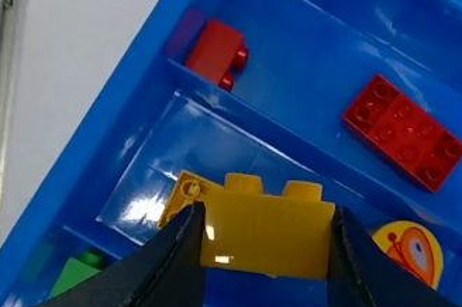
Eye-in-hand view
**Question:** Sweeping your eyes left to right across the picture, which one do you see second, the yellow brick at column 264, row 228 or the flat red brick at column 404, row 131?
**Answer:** the flat red brick

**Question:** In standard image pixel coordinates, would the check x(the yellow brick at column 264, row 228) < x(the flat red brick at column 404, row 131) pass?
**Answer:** yes

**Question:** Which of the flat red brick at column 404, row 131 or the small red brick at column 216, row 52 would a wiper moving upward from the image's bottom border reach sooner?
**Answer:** the flat red brick

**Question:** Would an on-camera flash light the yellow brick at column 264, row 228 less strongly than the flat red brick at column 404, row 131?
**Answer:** no

